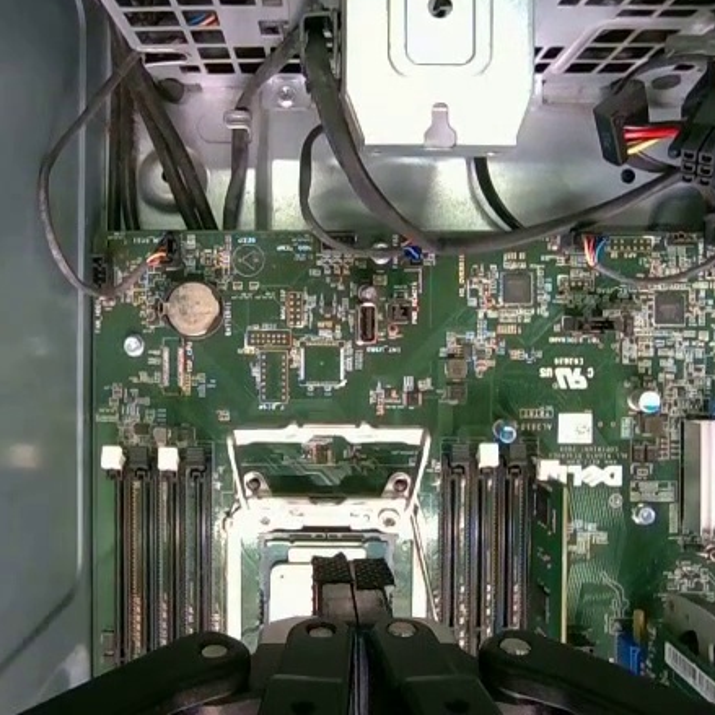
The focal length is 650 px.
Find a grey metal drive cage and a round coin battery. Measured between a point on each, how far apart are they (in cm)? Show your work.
Grey metal drive cage: at (442, 31), depth ≈ 16.4 cm
Round coin battery: at (194, 308), depth ≈ 24.2 cm
Gap in the image plane ≈ 10.3 cm
Depth gap = 24.2 - 16.4 = 7.8 cm
Total distance = sqrt(gap in the image plane^2 + depth gap^2) = sqrt(10.3^2 + 7.8^2) = 12.9 cm
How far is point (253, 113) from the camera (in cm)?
26.1
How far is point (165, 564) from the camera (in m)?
0.245
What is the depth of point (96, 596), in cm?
24.7
